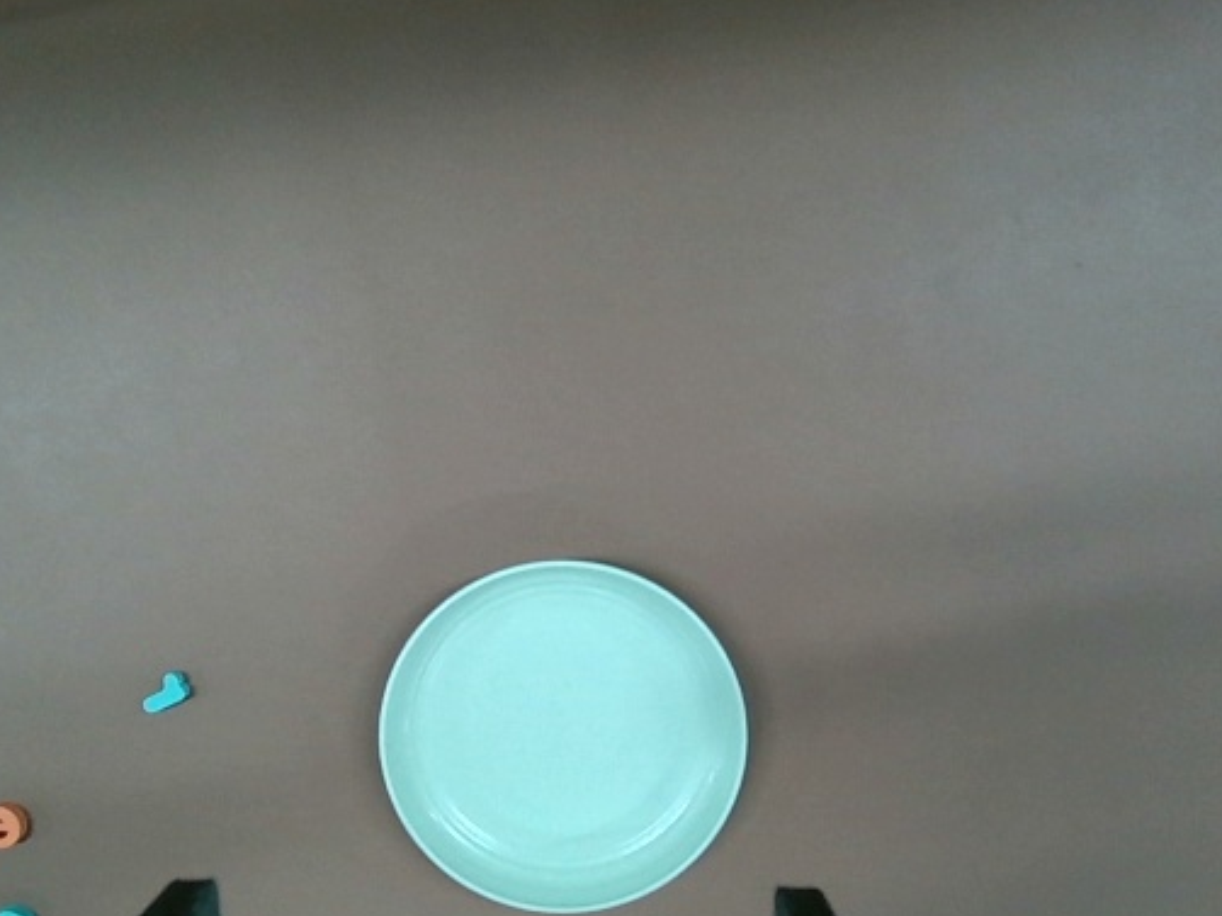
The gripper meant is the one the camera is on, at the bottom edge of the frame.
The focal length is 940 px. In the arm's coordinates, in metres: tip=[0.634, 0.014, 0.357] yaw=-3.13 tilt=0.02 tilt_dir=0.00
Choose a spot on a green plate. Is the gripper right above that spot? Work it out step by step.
Green plate: pixel (567, 737)
Spot straight below the gripper: (556, 600)
Gap right in the picture ≈ 0.004 m
Gap up in the picture ≈ -0.078 m
Picture right, in the arm's axes = (cos(yaw), sin(yaw)) = (cos(-3.13), sin(-3.13)) = (-1.000, -0.012)
Picture up, in the arm's axes = (-sin(yaw), cos(yaw)) = (0.012, -1.000)
Move = gap right × picture right + gap up × picture up = 0.004 × (-1.000, -0.012) + (-0.078) × (0.012, -1.000) = (-0.005, 0.078) m
Target = tip + move = (0.634, 0.014) + (-0.005, 0.078) = (0.629, 0.092) m
Distance to move = √((-0.005)² + 0.078²) = 0.078 m
Lined up (within 0.02 m)? 0.078 ≥ 0.02, so no
